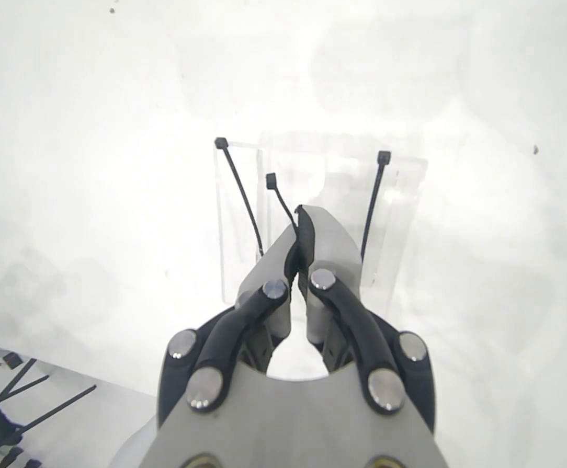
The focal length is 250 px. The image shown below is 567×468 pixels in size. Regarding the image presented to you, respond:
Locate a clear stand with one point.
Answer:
(410, 209)

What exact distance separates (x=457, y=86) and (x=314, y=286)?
120 millimetres

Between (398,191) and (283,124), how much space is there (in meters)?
0.078

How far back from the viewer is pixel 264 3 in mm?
117

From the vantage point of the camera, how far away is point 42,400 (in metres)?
2.476

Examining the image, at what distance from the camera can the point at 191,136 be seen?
15.8 cm

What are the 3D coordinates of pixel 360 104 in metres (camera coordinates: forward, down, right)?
(0.120, -0.069, 0.043)

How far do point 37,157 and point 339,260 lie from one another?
26.3cm

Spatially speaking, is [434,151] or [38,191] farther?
[38,191]

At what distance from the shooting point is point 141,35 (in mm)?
143

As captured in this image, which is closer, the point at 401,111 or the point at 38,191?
the point at 401,111

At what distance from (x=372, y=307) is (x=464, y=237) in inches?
2.88

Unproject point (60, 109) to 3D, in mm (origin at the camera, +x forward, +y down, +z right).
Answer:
(182, -91, -159)

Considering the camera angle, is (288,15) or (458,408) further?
(458,408)

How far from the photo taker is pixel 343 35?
11.1cm

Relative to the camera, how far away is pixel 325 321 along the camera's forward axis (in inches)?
2.92

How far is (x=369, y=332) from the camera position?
0.062 metres

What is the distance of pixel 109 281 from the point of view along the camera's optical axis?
242mm

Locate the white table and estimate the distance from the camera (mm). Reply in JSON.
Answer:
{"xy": [95, 120], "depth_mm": 176}
